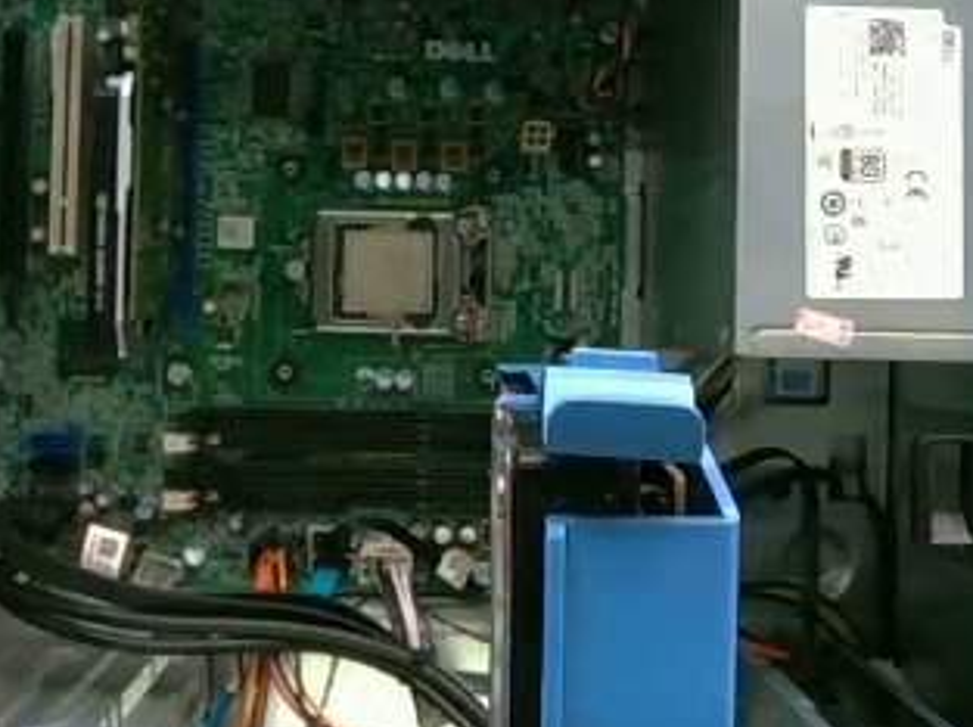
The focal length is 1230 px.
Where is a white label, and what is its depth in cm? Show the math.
Position in the image: (884, 69)
Edge pixels: (884, 10), (884, 296)
Size in pixels = 296 - 10 = 286 px
Actual size ≈ 7.6 cm
Distance from the camera = focal length · actual size / size in pixels = 1230 · 7.6 / 286 = 32.7 cm
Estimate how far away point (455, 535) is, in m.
0.449
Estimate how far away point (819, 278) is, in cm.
32.5
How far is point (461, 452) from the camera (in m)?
0.454
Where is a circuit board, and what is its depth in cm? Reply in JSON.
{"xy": [272, 215], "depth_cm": 45.4}
